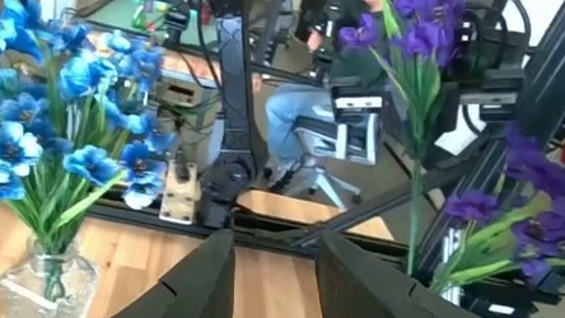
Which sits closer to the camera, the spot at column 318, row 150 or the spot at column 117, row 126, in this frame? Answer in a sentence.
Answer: The spot at column 117, row 126 is nearer.
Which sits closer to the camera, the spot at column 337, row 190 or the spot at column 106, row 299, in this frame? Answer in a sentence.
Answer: The spot at column 106, row 299 is nearer.
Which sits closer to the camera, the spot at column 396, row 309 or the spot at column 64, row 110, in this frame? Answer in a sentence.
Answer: The spot at column 396, row 309 is nearer.
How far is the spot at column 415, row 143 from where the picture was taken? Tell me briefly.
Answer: Around 0.399 m.
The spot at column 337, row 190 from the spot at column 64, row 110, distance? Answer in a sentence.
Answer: I get 2.430 m.
